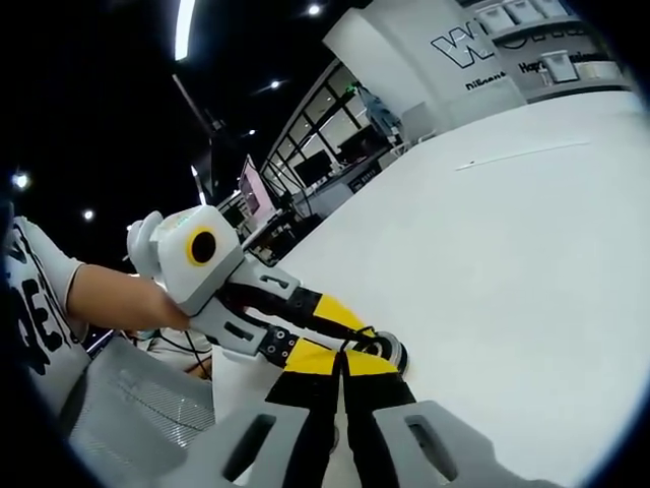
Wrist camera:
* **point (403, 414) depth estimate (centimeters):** 5.3
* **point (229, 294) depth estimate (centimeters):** 16.9
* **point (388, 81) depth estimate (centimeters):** 173.6
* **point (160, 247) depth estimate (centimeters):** 11.1
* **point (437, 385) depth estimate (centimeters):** 10.1
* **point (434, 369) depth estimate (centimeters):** 11.2
